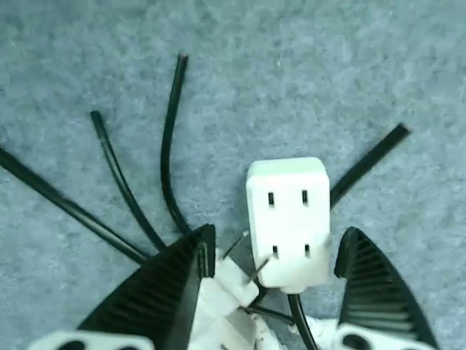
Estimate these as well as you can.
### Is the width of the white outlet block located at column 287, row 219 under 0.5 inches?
no

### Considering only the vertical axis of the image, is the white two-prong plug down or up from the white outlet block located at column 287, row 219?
down

